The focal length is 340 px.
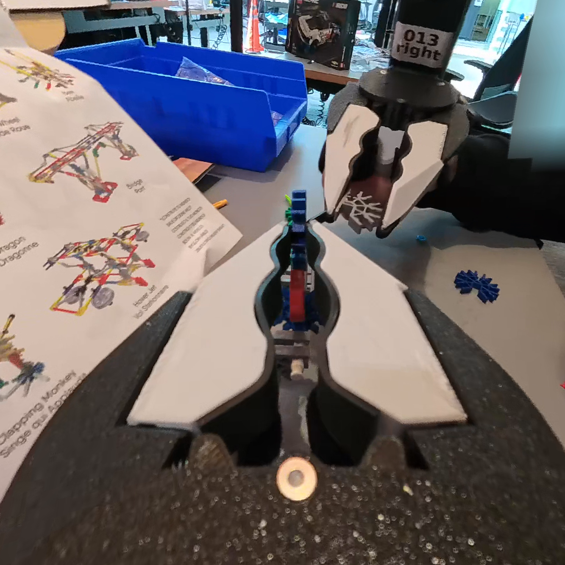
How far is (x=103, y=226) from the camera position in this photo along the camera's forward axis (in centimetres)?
14.6

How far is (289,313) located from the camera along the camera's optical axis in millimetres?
164

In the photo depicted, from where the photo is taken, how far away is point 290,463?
56 mm

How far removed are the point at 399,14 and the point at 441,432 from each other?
26.5 centimetres

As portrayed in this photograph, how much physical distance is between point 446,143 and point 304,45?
178.4cm

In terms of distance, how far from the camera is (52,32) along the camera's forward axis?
21.5 cm

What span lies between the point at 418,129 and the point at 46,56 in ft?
0.69

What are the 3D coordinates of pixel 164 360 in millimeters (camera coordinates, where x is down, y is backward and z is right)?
(17, -78, -25)

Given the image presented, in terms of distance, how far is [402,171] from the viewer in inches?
7.53

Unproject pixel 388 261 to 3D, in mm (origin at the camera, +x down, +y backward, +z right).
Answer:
(-22, -326, 105)

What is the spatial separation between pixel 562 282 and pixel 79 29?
2777 millimetres

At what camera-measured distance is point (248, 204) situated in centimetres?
38.3

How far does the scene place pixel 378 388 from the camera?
69 millimetres

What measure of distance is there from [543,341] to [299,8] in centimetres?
189.0

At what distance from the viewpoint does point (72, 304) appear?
0.414 feet

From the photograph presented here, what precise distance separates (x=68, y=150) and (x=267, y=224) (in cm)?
22.3

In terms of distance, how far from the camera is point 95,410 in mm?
69

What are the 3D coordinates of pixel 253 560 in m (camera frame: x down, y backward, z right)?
(0.035, -0.046, -0.003)
